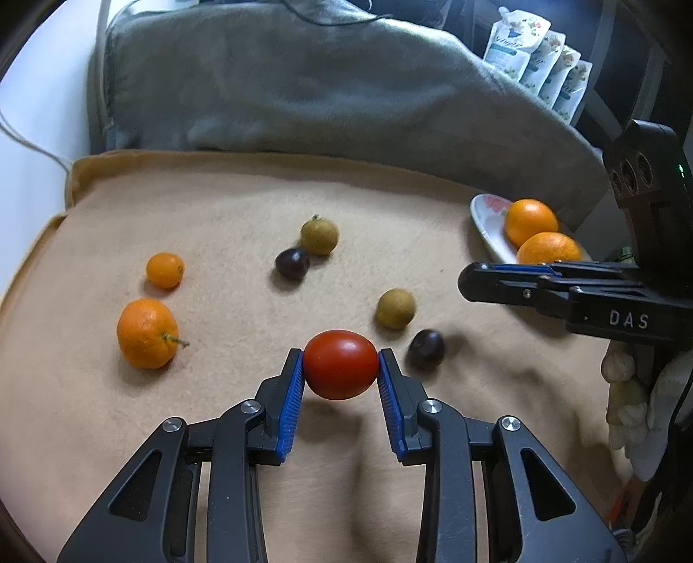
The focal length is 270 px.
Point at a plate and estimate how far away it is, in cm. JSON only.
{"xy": [487, 208], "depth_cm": 27.8}
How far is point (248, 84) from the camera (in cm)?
18.7
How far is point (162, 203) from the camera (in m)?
0.19
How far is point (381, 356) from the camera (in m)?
0.11
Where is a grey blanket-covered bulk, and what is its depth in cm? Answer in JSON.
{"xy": [246, 77], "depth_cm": 18.2}
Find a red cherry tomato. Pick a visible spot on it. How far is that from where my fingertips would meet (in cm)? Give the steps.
Where the fingertips would meet: pixel (340, 357), depth ~ 13.1 cm
Red cherry tomato: pixel (340, 360), depth ~ 10.3 cm
Ahead = object depth - fingertip depth = 10.3 - 13.1 = -2.8 cm
Right of the fingertips ~ 0.0 cm
Down from the fingertips ~ -0.6 cm
Distance = sqrt(ahead**2 + right**2 + down**2) = sqrt((-2.8)**2 + 0.0**2 + (-0.6)**2) = 2.9 cm
